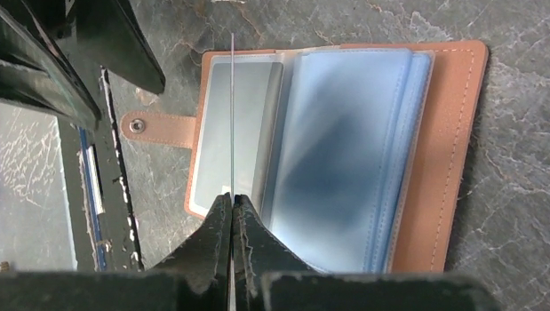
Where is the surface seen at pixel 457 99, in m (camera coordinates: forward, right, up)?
(0.148, 0.066, 0.020)

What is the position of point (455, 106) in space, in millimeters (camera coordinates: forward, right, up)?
(148, 66, 18)

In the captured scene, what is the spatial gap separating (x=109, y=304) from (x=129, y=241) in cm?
30.2

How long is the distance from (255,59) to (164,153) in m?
0.113

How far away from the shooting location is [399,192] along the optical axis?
5.95 inches

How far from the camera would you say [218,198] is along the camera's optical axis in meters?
0.138

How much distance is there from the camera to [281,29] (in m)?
0.210

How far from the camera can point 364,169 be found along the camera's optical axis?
0.158 m

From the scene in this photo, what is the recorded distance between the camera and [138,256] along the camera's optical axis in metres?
0.297

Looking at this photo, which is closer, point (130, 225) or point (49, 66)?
point (49, 66)

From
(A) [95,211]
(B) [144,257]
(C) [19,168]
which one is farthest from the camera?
(C) [19,168]

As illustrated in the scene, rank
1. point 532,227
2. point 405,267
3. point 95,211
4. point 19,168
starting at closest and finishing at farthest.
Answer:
point 532,227 < point 405,267 < point 95,211 < point 19,168

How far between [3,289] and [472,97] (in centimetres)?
15.1

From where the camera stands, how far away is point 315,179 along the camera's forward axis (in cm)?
17.5

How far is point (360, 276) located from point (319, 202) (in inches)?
5.44

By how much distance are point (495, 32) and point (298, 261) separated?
116mm

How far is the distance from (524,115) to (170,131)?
194 millimetres

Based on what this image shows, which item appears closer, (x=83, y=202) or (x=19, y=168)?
(x=83, y=202)

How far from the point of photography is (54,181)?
0.418 meters

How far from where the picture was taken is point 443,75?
15.2cm

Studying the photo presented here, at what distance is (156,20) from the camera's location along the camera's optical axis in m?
0.295

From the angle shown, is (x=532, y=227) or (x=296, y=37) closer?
(x=532, y=227)

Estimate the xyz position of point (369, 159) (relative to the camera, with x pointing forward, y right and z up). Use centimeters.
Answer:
(15.7, 3.7, -0.2)
